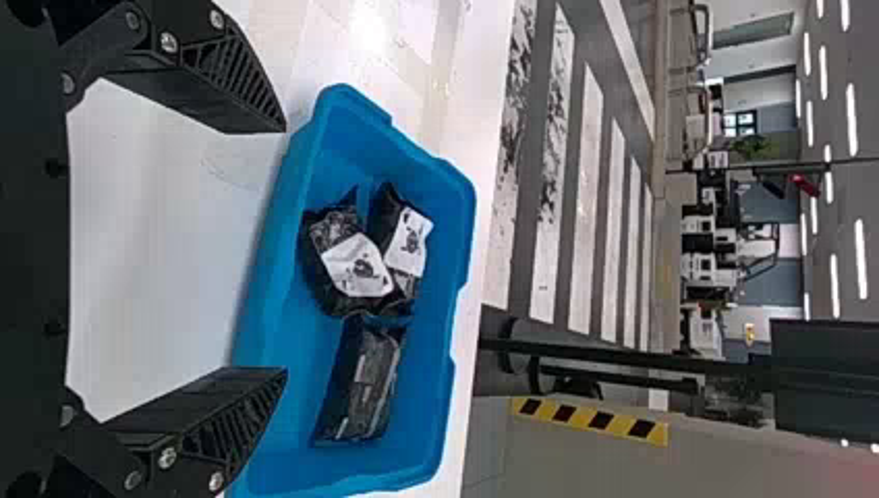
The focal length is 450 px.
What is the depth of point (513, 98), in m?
2.572
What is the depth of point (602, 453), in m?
2.182
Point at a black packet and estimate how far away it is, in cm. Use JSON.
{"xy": [355, 411], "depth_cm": 42.1}
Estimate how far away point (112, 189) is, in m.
0.284
